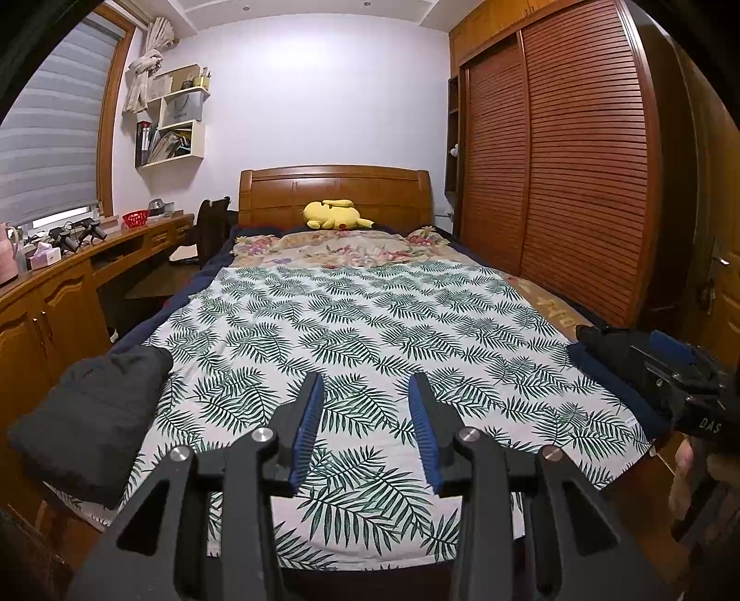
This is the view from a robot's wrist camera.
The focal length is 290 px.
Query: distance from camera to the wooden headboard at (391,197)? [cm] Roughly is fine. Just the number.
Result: 202
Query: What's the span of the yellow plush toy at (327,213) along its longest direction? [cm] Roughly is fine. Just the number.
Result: 38
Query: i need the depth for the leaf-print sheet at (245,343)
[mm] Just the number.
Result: 631
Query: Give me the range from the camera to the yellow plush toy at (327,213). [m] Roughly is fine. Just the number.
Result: 1.79
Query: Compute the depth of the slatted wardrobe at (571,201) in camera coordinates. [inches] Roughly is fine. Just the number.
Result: 33
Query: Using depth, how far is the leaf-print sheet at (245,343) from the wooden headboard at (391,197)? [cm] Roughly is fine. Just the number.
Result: 173
